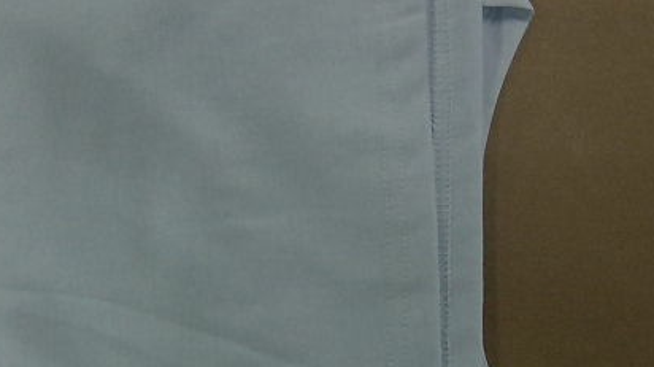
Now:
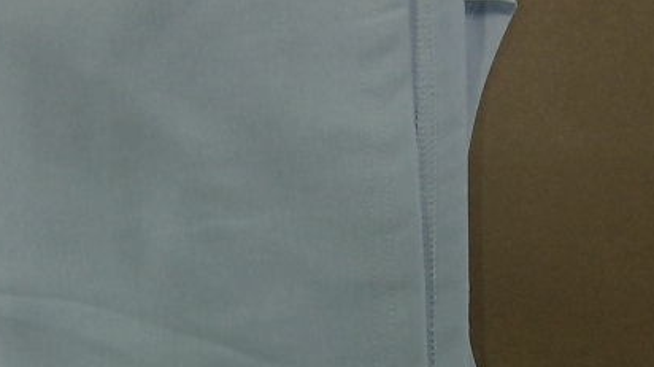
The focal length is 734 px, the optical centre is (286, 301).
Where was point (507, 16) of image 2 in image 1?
[523, 23]
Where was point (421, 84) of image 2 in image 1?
[438, 89]
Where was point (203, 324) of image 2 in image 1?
[220, 322]
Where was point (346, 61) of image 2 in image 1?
[364, 64]
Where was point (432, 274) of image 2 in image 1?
[447, 275]
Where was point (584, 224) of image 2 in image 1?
[598, 229]
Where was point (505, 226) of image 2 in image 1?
[519, 229]
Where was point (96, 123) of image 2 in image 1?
[115, 122]
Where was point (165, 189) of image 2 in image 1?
[184, 189]
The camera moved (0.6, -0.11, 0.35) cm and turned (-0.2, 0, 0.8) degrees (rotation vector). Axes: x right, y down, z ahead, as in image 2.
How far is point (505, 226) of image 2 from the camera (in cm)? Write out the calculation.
Same point in image 1: (519, 229)
Lens distortion: small
With the camera's turn undone = (519, 229) rotated by (0.2, 0, -0.8) degrees = (518, 223)
Parallax in x = 518 - 505 = 13 px
Pixels from centre = 518 - 286 = 232 px
Depth = (focal length * move right - pixels from centre * move ahead) / parallax = (734 * 0.6 - 232 * 0.35) / 13 = (440.4 - 81.2) / 13 = 359.2 / 13 = 27.6 cm
